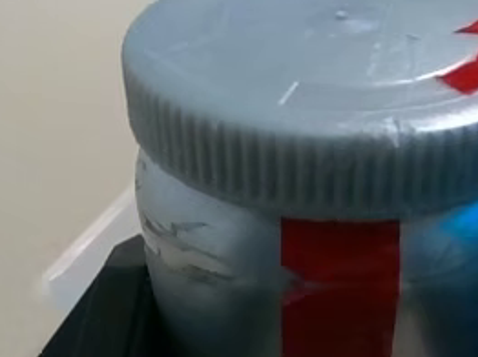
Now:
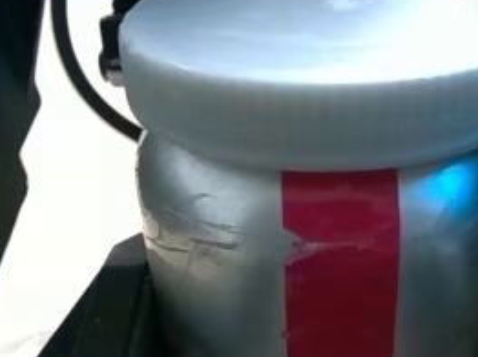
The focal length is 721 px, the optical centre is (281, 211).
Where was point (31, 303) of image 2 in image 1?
hidden
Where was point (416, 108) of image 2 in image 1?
moved
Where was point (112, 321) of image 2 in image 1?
on the gripper
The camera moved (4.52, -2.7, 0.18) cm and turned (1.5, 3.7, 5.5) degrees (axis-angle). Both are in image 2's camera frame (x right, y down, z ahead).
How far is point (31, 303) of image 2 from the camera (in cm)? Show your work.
Match in image 1: hidden, so can't triangulate
Depth: about 33.9 cm
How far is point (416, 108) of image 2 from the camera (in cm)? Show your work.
Match in image 1: it moved, so can't triangulate
Depth: about 7.9 cm
